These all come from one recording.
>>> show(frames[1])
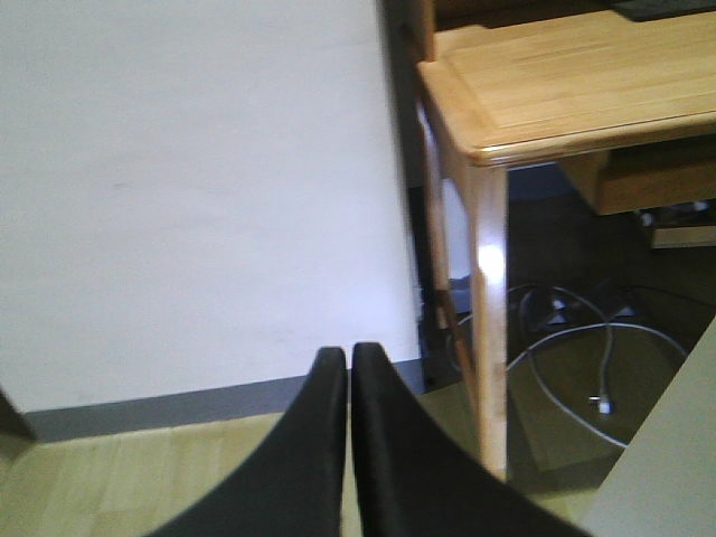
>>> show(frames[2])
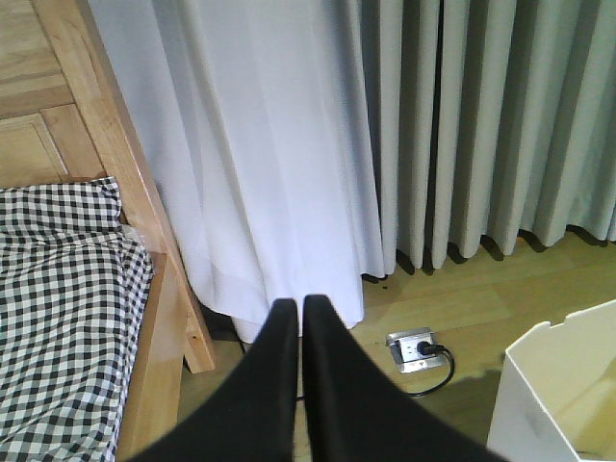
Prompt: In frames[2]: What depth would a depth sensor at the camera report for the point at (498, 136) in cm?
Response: The camera is 128.6 cm from the point at (498, 136).

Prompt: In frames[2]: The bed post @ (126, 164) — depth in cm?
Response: 90.4 cm from the camera.

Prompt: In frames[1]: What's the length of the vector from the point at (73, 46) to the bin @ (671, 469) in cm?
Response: 91.7 cm

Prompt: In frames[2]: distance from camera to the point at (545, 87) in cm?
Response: Depth: 113.6 cm.

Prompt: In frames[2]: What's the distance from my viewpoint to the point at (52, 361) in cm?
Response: 66.3 cm.

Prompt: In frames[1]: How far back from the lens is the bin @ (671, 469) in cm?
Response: It's roughly 59.1 cm from the lens.

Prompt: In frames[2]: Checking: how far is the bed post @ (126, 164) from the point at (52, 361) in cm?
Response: approx 38.2 cm

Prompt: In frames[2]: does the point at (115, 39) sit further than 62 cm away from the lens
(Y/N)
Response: Y

